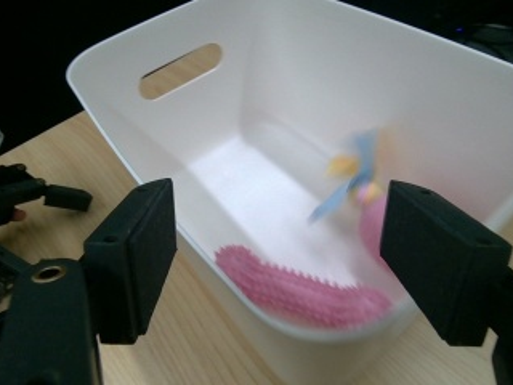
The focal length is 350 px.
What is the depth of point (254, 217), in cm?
31.2
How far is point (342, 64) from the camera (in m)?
0.27
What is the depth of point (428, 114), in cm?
22.7
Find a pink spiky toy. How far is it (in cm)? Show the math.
Position in the image: (332, 307)
Edge pixels: (291, 316), (305, 275)
Span in the image = sqrt((305 - 291)^2 + (316 - 275)^2) = 43 px
Actual span ≈ 3.2 cm
Distance from the camera = focal length * actual span / span in the image = 350 * 3.2 / 43 = 26.0 cm
